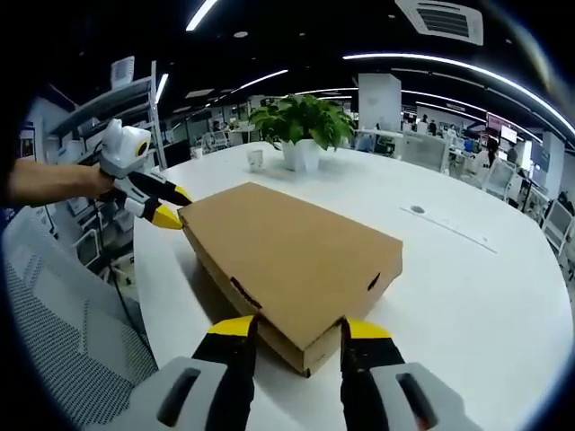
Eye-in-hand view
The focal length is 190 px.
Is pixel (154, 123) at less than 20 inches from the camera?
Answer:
No
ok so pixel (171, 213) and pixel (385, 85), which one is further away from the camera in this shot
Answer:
Pixel (385, 85)
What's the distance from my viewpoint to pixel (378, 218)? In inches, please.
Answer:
Roughly 15.6 inches
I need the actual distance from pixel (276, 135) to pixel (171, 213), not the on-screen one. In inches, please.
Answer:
Roughly 20.7 inches
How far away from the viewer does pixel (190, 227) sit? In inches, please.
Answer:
Roughly 7.6 inches
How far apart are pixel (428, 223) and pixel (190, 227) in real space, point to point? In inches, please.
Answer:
Roughly 18.3 inches
